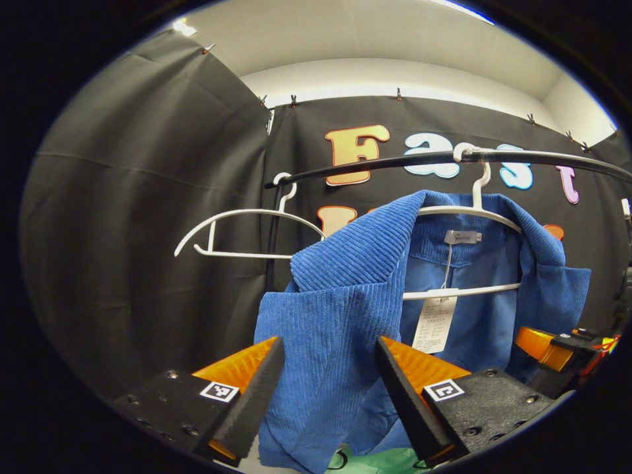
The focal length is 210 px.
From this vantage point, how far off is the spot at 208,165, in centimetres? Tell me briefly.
In camera coordinates, the spot at 208,165 has a depth of 64.8 centimetres.
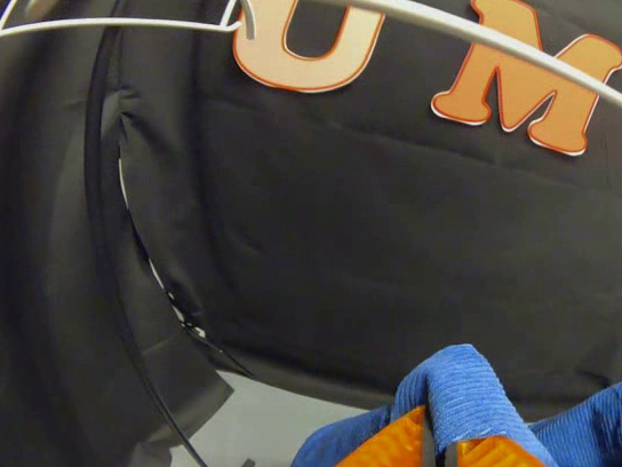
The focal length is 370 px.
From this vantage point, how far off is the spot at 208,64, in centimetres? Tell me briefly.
In camera coordinates, the spot at 208,64 has a depth of 67.2 centimetres.
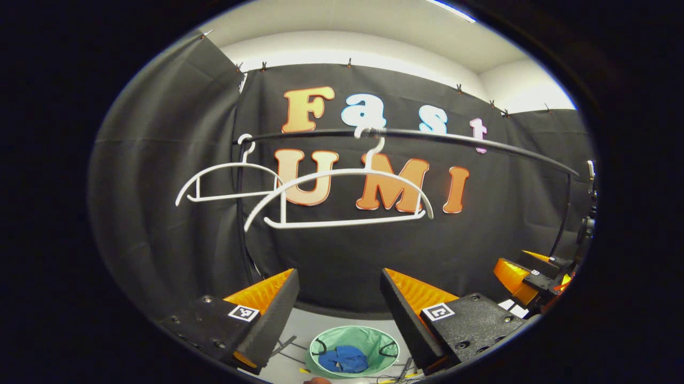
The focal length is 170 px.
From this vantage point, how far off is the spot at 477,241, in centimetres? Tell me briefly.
In camera coordinates, the spot at 477,241 has a depth of 82.2 centimetres.
